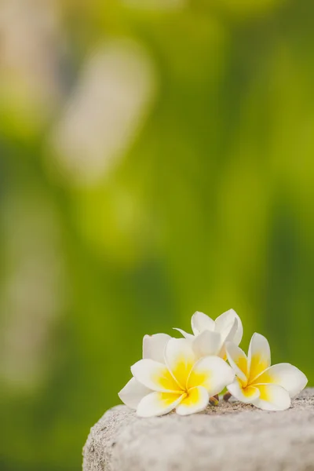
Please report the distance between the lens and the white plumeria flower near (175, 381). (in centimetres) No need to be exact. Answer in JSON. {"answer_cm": 60}
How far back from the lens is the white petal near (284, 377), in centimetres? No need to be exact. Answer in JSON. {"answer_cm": 62}
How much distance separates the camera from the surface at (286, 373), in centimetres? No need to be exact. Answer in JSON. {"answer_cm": 62}
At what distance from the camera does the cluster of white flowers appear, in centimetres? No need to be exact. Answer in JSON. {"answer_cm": 59}
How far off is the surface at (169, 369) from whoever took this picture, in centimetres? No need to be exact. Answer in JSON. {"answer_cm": 59}
